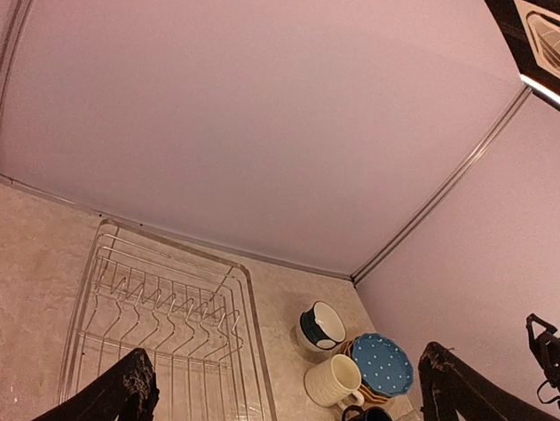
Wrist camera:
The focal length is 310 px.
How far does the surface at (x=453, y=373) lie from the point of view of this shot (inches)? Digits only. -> 2.8
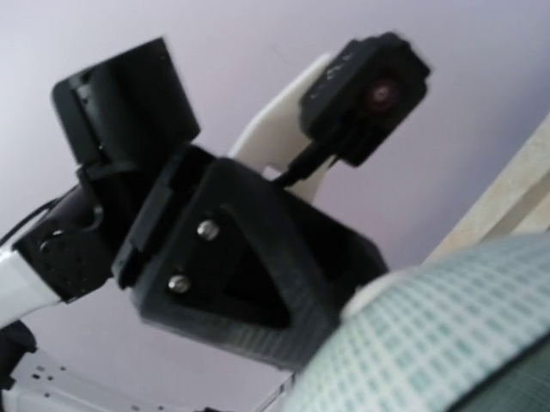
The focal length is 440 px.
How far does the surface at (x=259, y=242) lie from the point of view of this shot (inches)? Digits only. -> 5.2
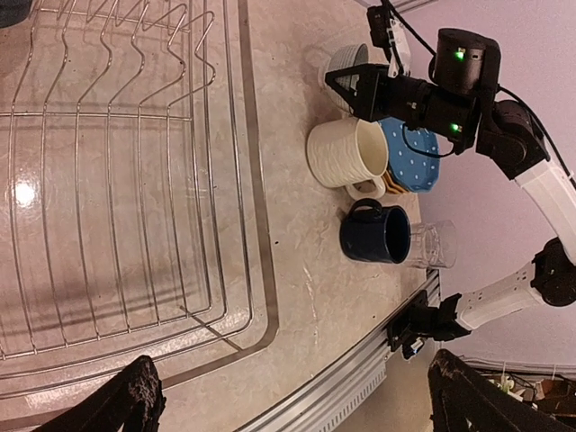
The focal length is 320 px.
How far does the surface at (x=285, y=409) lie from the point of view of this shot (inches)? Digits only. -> 15.5
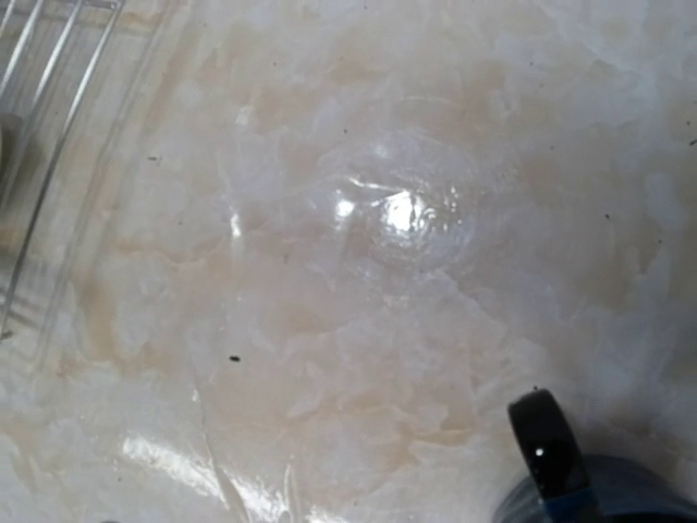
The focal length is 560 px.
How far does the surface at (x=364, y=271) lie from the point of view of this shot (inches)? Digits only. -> 9.4
